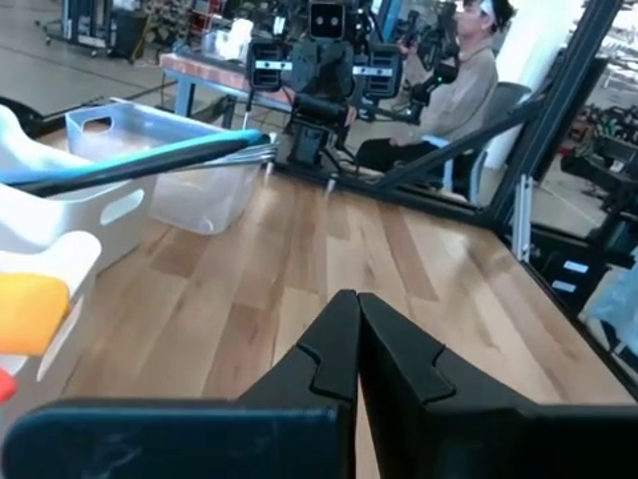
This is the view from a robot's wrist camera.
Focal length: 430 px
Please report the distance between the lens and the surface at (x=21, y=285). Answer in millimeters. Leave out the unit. 189
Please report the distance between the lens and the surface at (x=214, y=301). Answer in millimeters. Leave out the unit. 361
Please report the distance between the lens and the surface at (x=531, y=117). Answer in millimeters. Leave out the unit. 718
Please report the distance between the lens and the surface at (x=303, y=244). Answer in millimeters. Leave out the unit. 497
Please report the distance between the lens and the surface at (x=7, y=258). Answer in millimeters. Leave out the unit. 267
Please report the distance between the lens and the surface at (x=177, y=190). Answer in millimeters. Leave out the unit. 453
